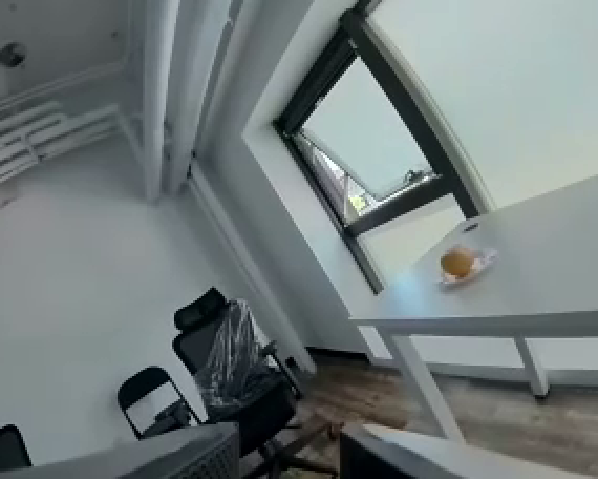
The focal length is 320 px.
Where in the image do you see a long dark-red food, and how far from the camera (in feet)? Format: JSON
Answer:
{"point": null, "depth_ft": null}
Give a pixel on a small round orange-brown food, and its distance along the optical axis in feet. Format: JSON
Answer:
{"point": [454, 263], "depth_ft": 2}
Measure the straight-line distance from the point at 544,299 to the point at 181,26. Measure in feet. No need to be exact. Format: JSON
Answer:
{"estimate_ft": 5}
